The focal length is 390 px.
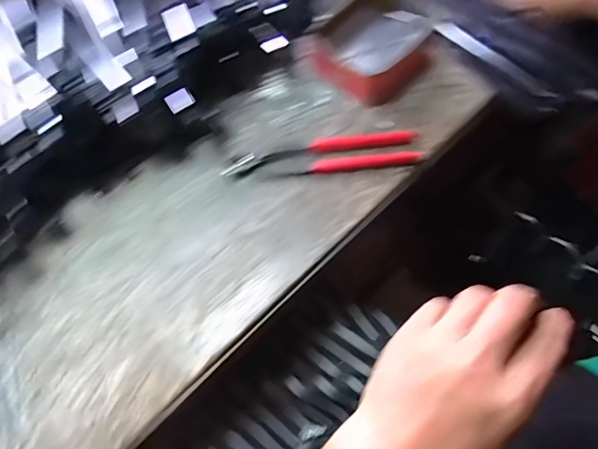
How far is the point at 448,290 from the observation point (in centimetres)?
106.6

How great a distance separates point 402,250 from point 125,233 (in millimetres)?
844

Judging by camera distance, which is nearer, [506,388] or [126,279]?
[506,388]

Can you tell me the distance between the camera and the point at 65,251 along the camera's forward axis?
392 mm

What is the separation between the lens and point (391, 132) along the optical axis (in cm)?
41.7

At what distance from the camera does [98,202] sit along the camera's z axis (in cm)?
40.8

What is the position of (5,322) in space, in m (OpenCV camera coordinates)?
(-0.279, 0.093, 0.376)

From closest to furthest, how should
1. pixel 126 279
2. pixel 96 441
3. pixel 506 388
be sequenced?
pixel 506 388, pixel 96 441, pixel 126 279

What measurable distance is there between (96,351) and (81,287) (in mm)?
63

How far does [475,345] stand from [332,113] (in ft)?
0.982

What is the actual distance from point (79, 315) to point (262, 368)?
0.685ft

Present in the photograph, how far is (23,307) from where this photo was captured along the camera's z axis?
0.379 meters

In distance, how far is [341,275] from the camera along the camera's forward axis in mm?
1204

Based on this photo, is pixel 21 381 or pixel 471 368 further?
pixel 21 381

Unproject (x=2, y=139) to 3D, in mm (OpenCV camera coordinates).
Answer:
(-266, -77, 355)

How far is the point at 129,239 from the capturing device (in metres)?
0.385

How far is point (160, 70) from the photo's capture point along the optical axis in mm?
363

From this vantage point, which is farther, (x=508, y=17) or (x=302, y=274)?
(x=508, y=17)

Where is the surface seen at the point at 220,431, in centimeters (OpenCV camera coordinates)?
(-8.8, 23.2, 44.5)

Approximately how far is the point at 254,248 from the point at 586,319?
2.887 feet

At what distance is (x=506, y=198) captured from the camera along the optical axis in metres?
0.946

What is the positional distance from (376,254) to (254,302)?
0.810m

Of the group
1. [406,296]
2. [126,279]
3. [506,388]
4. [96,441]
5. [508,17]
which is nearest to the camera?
[506,388]
